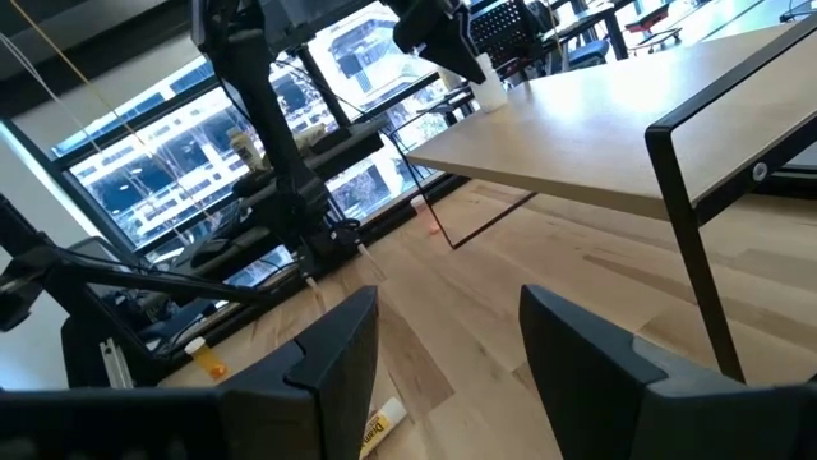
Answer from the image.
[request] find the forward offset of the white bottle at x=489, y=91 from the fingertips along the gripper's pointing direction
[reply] 41.7cm
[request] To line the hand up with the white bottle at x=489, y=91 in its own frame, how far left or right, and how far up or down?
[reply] 7.4cm right and 3.8cm up
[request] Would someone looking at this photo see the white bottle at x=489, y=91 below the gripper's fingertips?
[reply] no
